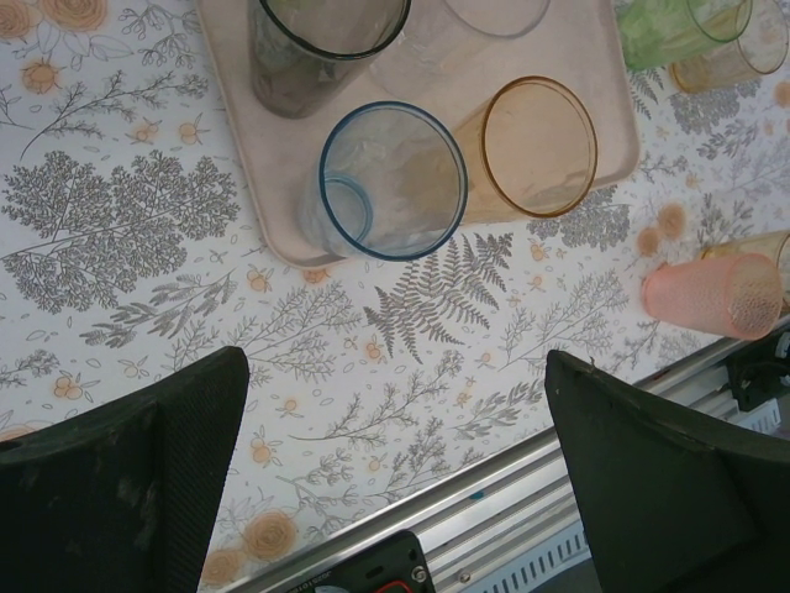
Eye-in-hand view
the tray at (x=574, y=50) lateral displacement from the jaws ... 6.7 in to the right
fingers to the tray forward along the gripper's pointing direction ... 15.7 in
